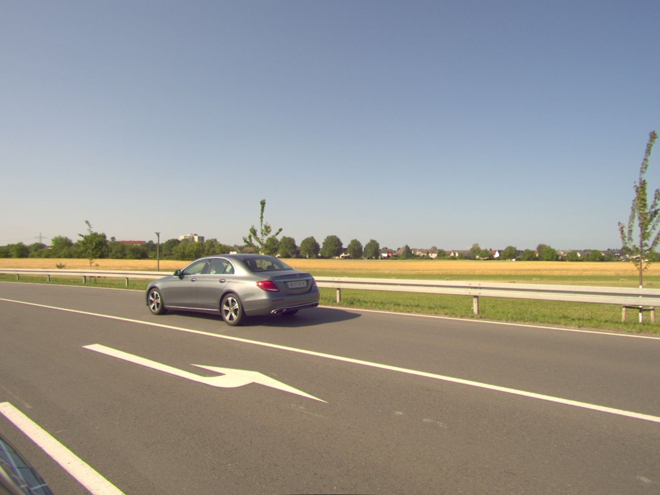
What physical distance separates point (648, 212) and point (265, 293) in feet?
31.9

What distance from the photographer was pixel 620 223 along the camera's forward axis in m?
11.1

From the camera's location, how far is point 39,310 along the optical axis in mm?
11728

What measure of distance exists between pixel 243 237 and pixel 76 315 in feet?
32.0

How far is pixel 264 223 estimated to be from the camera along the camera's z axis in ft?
64.2

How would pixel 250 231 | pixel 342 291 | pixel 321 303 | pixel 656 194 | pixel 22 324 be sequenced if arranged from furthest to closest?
pixel 250 231 > pixel 656 194 > pixel 22 324 > pixel 342 291 > pixel 321 303

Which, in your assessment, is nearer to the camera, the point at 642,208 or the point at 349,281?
the point at 349,281

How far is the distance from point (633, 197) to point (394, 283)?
701 cm

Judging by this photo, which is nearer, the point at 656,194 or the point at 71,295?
the point at 656,194

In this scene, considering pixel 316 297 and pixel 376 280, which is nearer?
pixel 316 297

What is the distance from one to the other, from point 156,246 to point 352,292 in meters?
19.4

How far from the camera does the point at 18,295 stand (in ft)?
54.2

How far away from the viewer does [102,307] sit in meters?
12.2

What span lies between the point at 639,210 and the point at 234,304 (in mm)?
10670

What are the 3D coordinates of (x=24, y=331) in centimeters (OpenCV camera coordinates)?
(-621, 166, 839)

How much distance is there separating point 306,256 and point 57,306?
8.92 metres

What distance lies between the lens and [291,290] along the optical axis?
24.3ft

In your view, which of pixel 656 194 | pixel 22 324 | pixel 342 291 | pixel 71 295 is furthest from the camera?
pixel 71 295

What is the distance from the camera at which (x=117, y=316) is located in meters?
10.4

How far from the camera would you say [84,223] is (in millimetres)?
26884

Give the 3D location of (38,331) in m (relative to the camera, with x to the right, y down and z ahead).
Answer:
(-5.88, 1.64, 8.33)

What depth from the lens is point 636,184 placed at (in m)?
11.0

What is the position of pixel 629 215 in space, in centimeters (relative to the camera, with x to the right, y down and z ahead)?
(819, -84, 1124)
